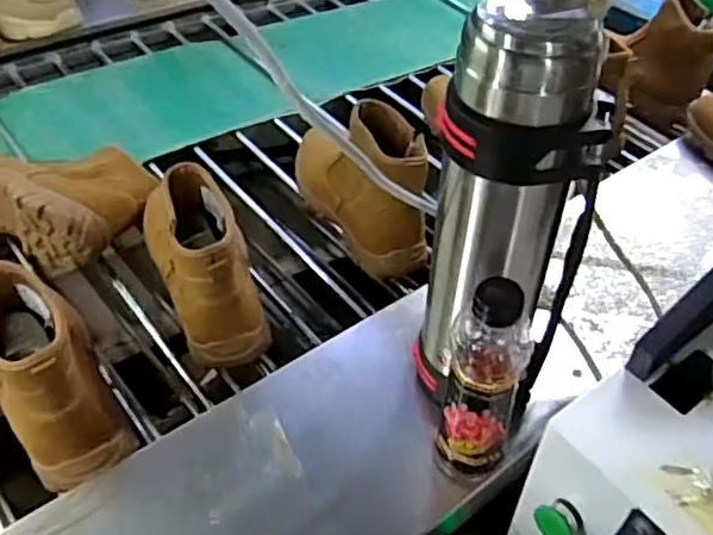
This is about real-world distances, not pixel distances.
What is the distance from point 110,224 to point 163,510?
0.398 meters

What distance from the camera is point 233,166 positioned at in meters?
1.674

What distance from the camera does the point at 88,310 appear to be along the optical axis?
1.239 meters

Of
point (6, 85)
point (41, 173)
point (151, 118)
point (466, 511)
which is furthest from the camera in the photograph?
point (6, 85)

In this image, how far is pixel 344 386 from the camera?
0.766m

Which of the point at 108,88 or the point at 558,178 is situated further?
the point at 108,88

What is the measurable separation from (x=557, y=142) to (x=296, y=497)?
0.397 m

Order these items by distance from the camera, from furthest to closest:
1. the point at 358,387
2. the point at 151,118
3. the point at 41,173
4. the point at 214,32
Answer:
the point at 214,32
the point at 151,118
the point at 41,173
the point at 358,387

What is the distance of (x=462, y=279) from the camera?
62.9 cm

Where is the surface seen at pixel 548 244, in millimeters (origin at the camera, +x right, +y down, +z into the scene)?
(166, -19, 597)

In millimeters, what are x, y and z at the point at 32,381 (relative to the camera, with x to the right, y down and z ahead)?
(-260, 94, 610)

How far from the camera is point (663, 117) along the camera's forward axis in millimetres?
1202

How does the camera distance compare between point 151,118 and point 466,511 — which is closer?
point 466,511

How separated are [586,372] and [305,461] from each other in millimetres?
321

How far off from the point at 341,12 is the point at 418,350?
928mm

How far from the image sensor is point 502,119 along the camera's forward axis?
0.519 meters

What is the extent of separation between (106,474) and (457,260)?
1.256ft

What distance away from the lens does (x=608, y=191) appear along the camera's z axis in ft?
3.323

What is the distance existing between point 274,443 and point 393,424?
0.121m

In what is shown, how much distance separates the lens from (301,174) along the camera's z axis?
1031 mm

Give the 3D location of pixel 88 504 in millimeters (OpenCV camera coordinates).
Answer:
(-236, 213, 662)

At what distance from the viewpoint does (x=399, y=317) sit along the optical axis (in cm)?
85.1
